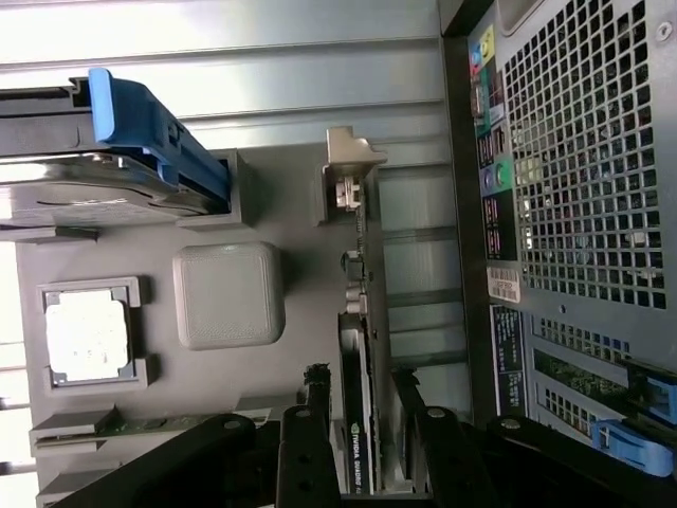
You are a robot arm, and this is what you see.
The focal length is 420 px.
Operator: Along the viewing direction, how far away is point <109, 372>? Measure in centimeters. Number only.
Robot: 23.5
Operator: Farther one, point <258, 201> or point <531, 166>?
Robot: point <258, 201>
Operator: From the camera's point of view, is point <262, 288> or point <91, 453> farther away?
Robot: point <91, 453>
Operator: what depth is point <249, 120> at
Measure in centimeters. Number only.
Robot: 25.5
